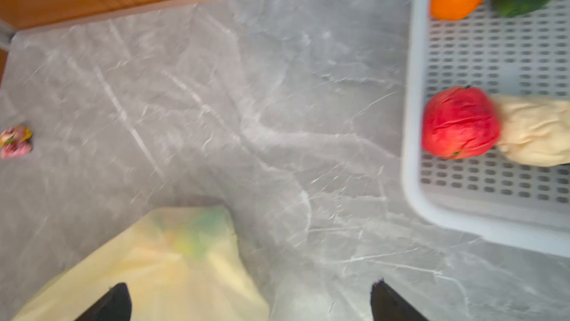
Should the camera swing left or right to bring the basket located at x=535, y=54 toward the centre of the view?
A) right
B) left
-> A
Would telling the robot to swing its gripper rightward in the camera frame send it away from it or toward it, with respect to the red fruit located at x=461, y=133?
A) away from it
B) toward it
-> B
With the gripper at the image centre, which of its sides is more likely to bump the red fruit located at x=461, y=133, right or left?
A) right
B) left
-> A
